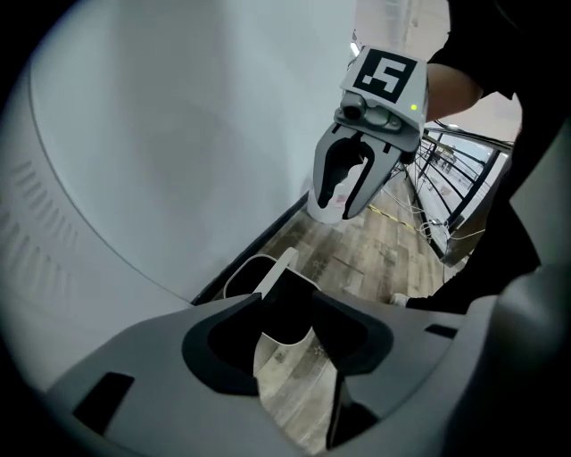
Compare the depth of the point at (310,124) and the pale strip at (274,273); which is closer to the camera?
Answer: the pale strip at (274,273)
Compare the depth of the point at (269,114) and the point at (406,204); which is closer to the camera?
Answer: the point at (269,114)
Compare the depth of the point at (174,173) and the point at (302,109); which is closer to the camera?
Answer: the point at (174,173)
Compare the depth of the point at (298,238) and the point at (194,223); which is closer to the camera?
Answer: the point at (194,223)
